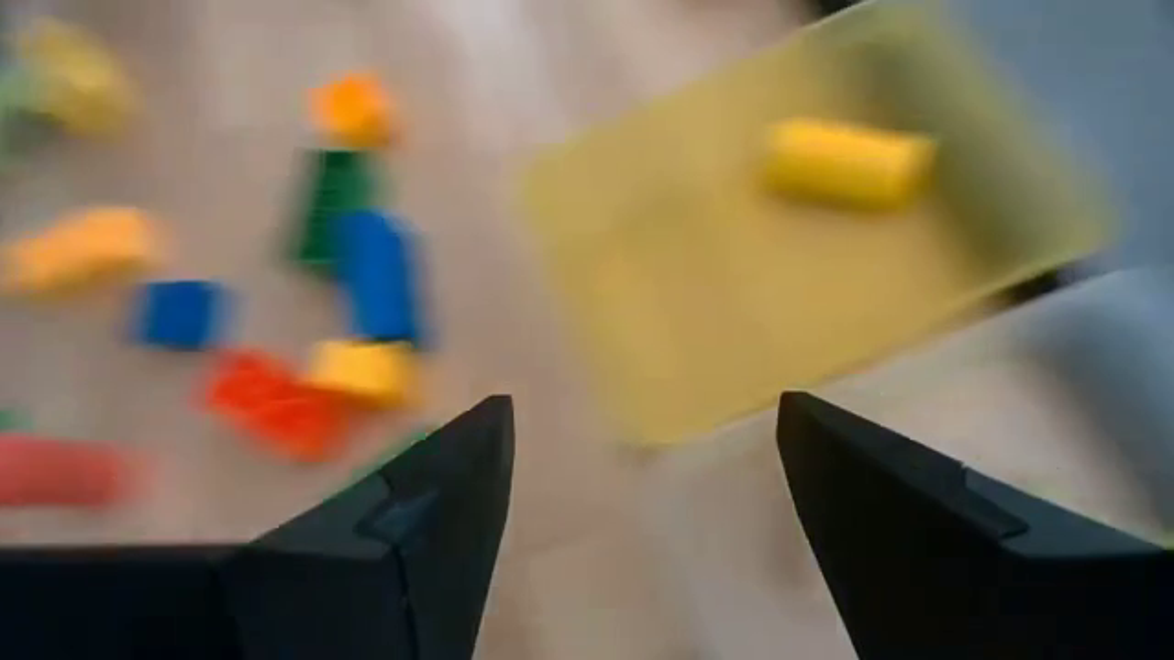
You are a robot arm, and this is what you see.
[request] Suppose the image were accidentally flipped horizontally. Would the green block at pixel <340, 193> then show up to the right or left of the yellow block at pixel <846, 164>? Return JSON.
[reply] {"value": "right"}
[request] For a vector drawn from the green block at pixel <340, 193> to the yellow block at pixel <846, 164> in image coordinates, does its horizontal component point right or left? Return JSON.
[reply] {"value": "right"}
